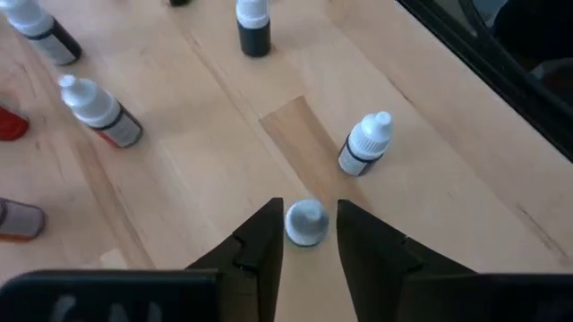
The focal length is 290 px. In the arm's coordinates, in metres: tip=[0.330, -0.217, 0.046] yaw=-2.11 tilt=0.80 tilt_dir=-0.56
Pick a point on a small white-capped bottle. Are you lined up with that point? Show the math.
Small white-capped bottle: pixel (305, 222)
Spot straight below the gripper: (315, 214)
Offset right in the image ≈ -0.004 m
Offset up in the image ≈ -0.003 m
Image right, in the arm's axes = (cos(yaw), sin(yaw)) = (cos(-2.11), sin(-2.11)) = (-0.513, -0.858)
Image up, in the arm's axes = (-sin(yaw), cos(yaw)) = (0.858, -0.513)
Move = offset right × image right + offset up × image up = -0.004 × (-0.513, -0.858) + (-0.003) × (0.858, -0.513) = (-0.001, 0.005) m
New position = tip + move = (0.330, -0.217) + (-0.001, 0.005) = (0.329, -0.212) m
Distance to move = √((-0.001)² + 0.005²) = 0.005 m
Lined up (within 0.02 m)? 0.005 < 0.02, so yes
